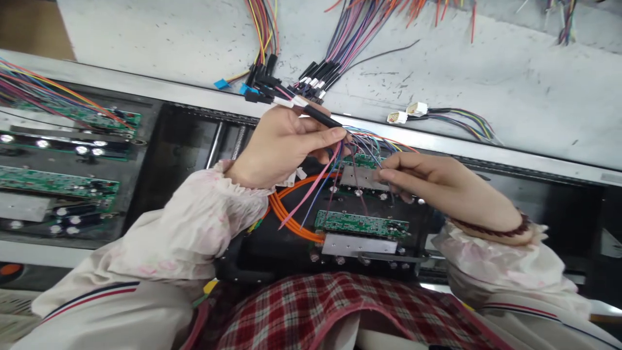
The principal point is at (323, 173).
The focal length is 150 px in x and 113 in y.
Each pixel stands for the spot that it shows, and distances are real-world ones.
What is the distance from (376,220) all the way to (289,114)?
0.811 feet

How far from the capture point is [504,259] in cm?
16.1

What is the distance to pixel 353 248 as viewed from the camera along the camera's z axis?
22.5 centimetres

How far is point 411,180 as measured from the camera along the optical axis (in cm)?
14.7

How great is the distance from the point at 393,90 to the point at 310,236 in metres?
0.357

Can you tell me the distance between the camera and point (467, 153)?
27.4cm

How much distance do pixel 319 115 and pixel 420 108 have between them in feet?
0.735

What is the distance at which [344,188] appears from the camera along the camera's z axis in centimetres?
25.4

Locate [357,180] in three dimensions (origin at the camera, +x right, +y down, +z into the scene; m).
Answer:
(0.050, 0.013, 0.225)

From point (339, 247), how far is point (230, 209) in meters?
0.168

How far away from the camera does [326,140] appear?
0.476 feet

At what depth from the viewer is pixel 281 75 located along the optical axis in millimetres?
260

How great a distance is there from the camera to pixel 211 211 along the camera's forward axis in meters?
0.128

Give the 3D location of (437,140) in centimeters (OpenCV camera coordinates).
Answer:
(20.6, -8.0, 27.3)

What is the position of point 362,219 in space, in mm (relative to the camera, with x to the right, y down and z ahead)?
(68, 104, 259)

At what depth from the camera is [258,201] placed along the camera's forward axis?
0.532 ft

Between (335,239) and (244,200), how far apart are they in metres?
0.155
